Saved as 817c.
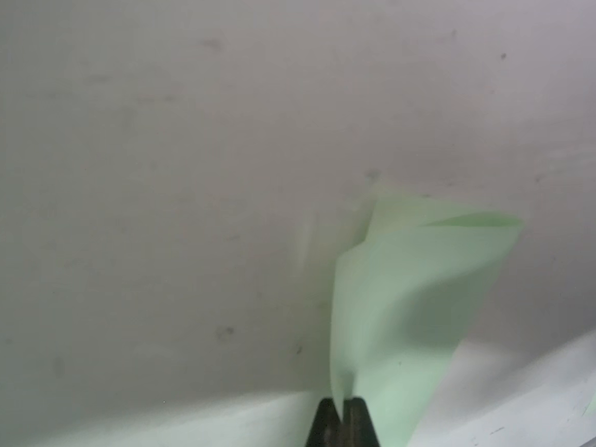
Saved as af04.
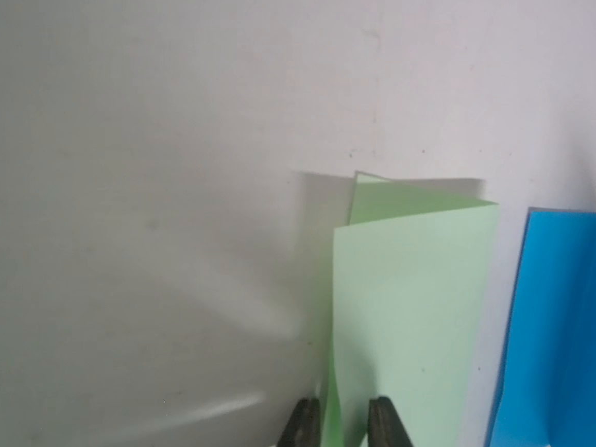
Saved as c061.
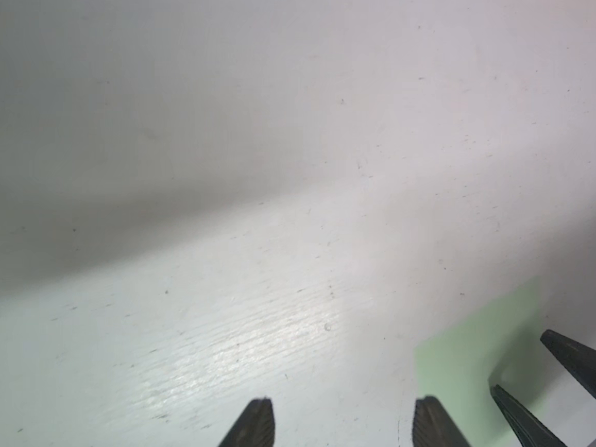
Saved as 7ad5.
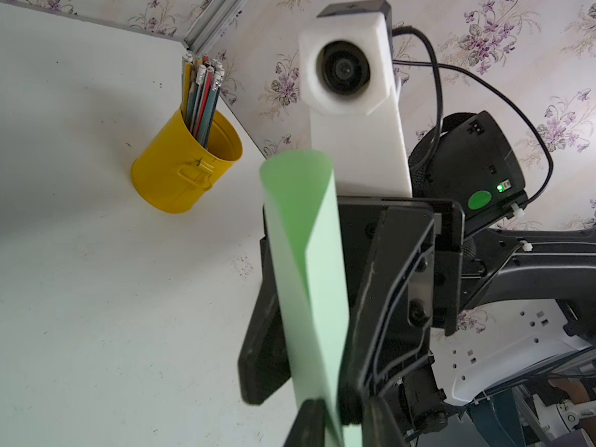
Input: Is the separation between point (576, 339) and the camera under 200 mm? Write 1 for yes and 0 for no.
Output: 0
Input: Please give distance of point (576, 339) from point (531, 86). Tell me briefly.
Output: Estimated: 503 mm.
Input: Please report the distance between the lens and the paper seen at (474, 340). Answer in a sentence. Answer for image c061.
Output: That's 221 mm.
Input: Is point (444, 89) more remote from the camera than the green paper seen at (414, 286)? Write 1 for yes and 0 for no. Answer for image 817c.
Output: 0
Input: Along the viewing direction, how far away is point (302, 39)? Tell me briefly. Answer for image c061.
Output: Depth: 153 mm.
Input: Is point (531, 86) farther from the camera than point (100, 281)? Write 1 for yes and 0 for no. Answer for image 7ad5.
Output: 1
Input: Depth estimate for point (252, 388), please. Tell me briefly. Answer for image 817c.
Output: Estimated at 97 mm.
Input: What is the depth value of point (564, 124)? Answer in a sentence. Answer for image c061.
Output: That's 218 mm.
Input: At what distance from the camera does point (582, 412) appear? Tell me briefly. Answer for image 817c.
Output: Approximately 209 mm.
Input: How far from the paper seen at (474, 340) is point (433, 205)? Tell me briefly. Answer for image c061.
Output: About 98 mm.
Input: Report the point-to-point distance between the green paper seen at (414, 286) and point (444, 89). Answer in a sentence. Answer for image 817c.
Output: They're about 50 mm apart.
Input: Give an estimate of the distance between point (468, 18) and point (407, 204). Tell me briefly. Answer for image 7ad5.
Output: 687 mm
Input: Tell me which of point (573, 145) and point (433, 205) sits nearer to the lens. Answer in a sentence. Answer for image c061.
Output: Point (433, 205) is nearer.
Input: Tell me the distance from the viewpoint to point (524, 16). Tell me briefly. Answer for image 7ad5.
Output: Approximately 614 mm.
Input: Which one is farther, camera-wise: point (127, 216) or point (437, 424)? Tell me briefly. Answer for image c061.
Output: Looks like point (127, 216).
